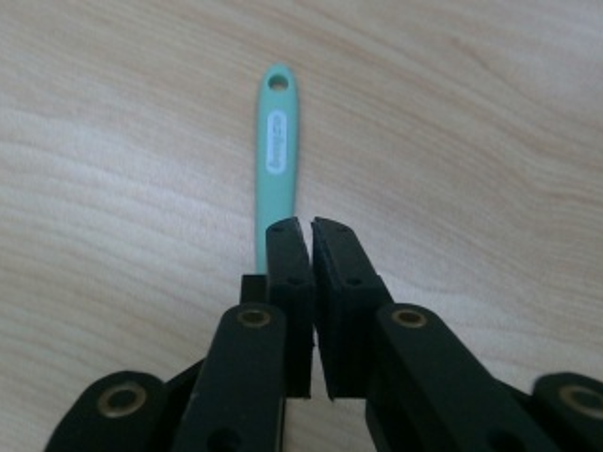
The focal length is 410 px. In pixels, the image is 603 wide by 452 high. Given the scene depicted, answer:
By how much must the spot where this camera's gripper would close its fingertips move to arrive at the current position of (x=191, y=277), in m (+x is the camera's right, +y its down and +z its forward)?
(-0.039, 0.012, 0.030)

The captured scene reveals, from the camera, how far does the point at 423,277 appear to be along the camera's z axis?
14.8 centimetres

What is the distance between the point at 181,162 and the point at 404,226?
0.085 m

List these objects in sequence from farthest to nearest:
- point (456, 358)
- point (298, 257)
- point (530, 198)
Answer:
point (530, 198)
point (298, 257)
point (456, 358)

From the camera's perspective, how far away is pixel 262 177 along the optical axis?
146 mm

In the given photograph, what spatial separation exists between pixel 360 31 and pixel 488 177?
7.7cm

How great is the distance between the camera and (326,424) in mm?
135

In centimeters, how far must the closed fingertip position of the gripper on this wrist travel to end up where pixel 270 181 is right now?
4.1

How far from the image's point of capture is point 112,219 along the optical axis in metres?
0.145

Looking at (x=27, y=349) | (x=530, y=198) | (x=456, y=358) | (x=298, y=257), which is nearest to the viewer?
(x=456, y=358)

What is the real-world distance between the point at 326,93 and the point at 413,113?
0.113ft

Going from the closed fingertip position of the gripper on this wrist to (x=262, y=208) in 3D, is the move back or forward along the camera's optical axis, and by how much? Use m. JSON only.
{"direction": "forward", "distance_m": 0.032}

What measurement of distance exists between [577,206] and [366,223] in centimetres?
7.8

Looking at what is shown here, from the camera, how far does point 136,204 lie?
0.146 m

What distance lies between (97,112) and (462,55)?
0.146 m

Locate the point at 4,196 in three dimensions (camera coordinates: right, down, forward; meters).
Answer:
(-0.110, -0.011, 0.143)

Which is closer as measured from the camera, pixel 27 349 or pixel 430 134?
pixel 27 349

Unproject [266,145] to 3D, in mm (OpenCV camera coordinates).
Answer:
(-13, -29, 148)

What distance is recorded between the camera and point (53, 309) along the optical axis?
0.136 m

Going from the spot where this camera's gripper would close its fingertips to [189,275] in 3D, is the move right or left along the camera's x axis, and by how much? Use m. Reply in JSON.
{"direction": "left", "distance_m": 0.040}

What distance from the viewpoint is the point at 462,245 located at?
151 millimetres

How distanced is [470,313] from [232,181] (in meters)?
0.096

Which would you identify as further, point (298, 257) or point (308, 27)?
point (308, 27)

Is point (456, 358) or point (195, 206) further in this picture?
point (195, 206)

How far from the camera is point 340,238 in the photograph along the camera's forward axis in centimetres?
9.4

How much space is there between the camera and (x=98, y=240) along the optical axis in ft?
0.468

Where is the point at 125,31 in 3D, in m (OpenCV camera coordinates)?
(-0.072, -0.080, 0.161)
